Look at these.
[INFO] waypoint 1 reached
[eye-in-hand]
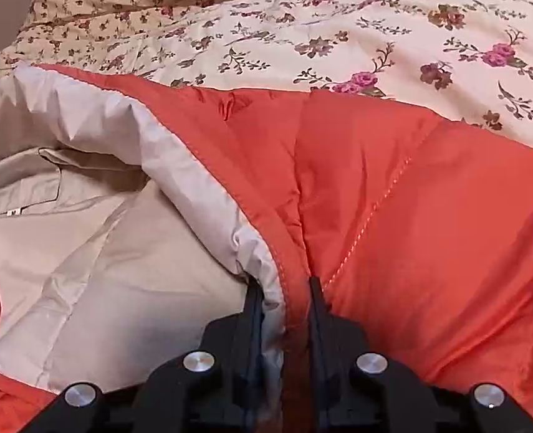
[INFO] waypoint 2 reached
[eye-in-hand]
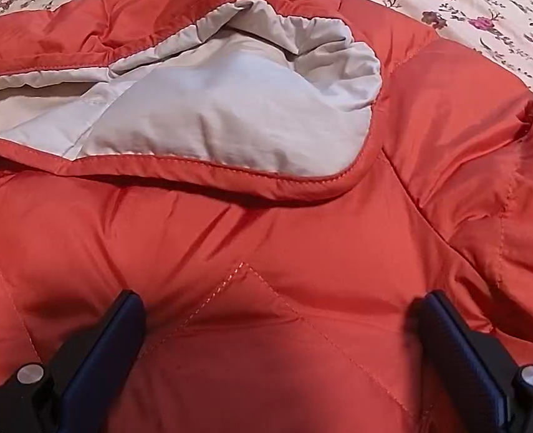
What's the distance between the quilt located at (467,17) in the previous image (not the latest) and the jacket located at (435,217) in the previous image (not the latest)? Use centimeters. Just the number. 18.5
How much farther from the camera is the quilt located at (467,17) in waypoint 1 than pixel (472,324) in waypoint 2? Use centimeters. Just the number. 11.7
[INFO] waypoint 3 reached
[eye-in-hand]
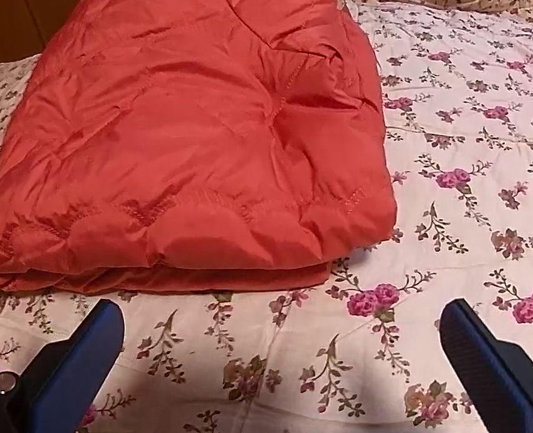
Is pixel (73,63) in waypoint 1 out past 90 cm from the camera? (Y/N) N.
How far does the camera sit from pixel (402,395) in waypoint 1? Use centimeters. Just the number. 6.6
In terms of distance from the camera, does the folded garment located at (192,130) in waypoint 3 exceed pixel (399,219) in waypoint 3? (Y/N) N.
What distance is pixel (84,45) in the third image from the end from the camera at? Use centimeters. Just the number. 66.6
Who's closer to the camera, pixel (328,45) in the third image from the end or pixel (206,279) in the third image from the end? pixel (206,279) in the third image from the end
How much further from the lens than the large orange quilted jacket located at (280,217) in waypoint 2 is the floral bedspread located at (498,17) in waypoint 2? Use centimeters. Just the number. 12.8
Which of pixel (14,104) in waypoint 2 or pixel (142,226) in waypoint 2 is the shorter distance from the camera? pixel (142,226) in waypoint 2
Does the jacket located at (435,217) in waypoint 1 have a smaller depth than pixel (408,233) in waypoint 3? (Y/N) Y.
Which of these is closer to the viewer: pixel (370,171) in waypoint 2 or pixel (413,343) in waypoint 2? pixel (413,343) in waypoint 2
